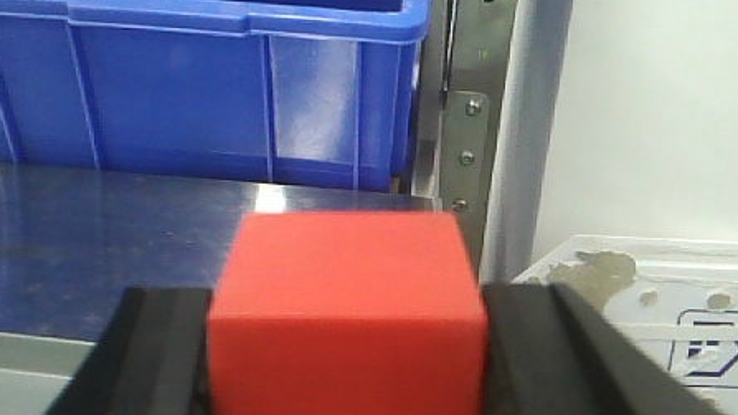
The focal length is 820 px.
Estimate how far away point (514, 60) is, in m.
0.976
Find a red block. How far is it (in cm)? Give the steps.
Pixel: (350, 328)
Edge pixels: (210, 378), (481, 378)
Size in pixels = 481 - 210 = 271 px
True size ≈ 3.1 cm
Distance from the camera = focal length × true size / size in pixels = 820 × 3.1 / 271 = 9.4 cm
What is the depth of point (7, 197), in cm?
57.5
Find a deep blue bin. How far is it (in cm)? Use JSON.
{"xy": [273, 71], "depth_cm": 56.6}
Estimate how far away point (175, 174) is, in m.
0.631
